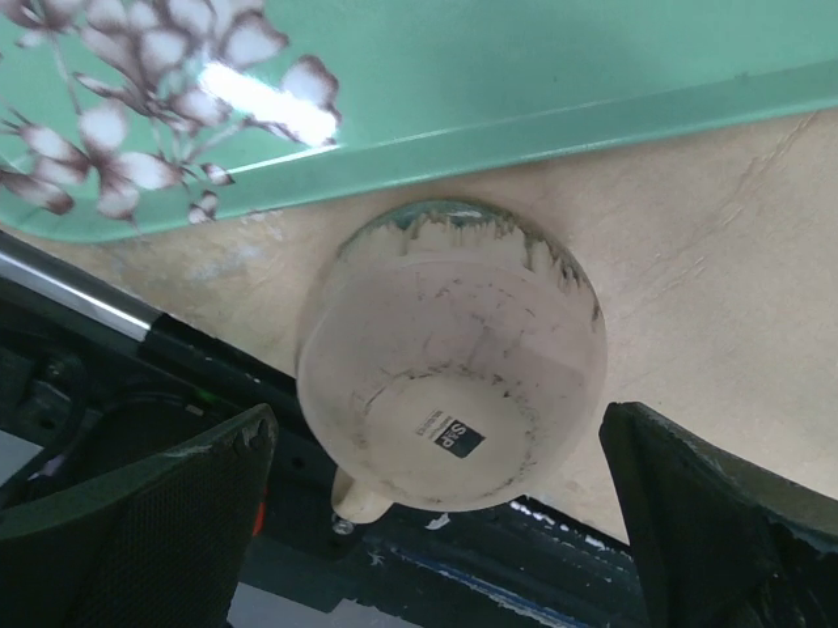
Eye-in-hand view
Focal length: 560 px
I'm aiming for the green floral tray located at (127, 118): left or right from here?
Left.
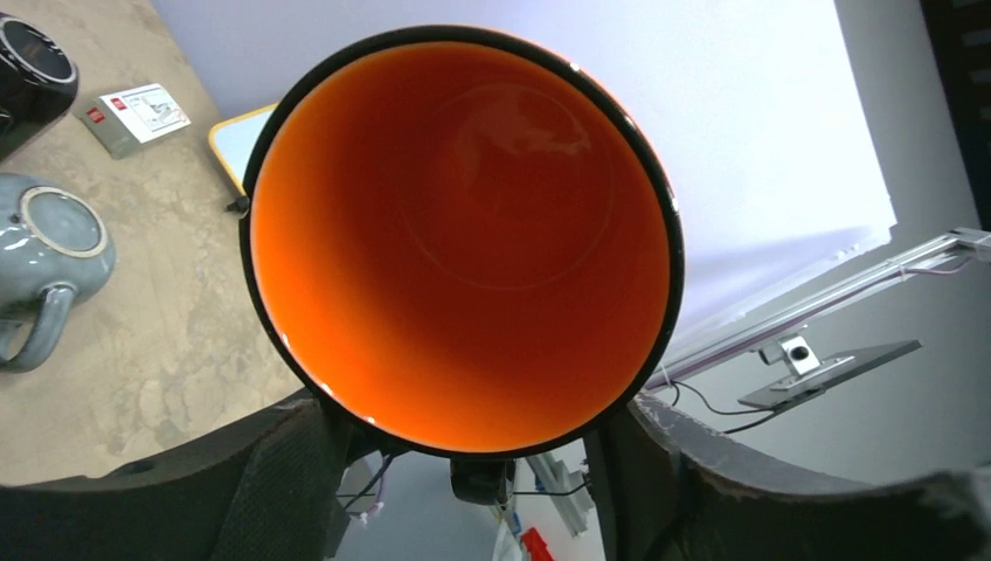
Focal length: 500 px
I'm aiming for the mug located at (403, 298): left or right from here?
Left.
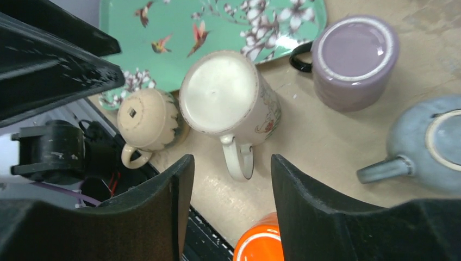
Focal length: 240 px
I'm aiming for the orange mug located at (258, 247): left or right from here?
Right.
